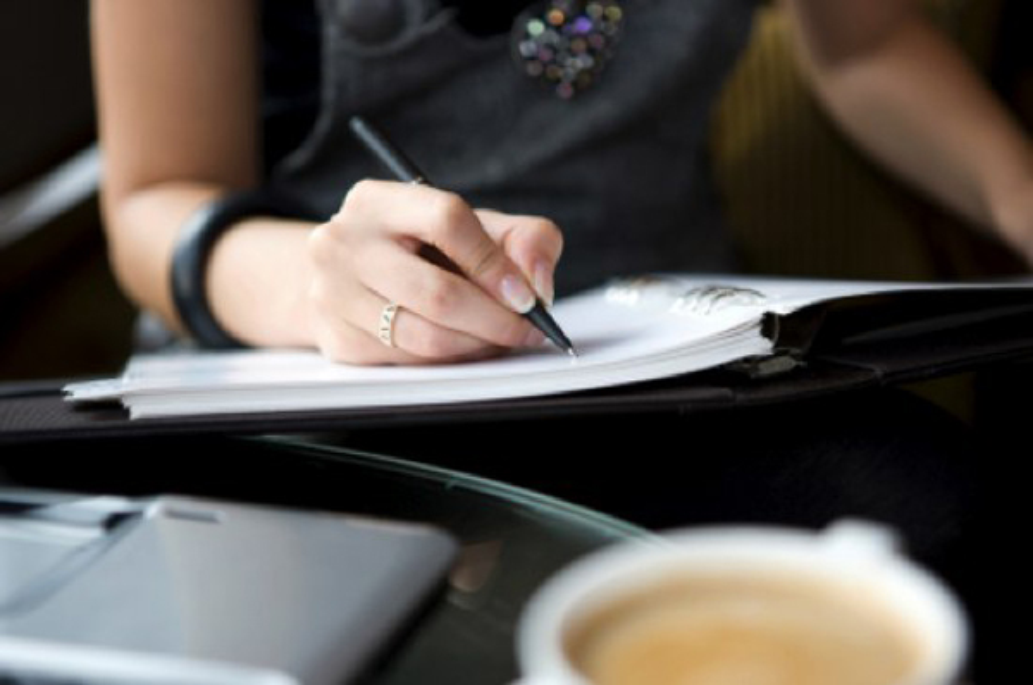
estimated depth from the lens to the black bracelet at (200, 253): 87.7cm
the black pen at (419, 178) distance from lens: 77.4cm
